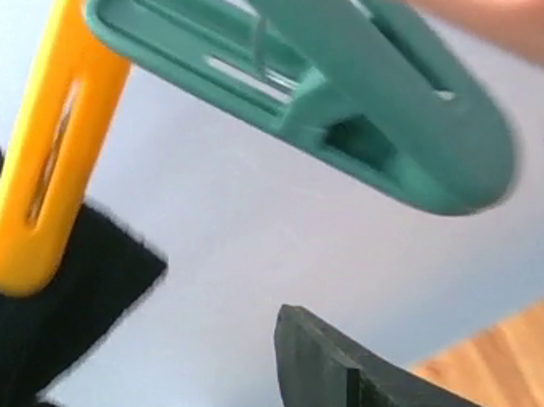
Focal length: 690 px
Q1. distance from camera to point column 71, row 316?
A1. 12.7 cm

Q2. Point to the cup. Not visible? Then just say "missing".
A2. missing

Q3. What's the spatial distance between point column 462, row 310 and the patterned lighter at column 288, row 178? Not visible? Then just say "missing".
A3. missing

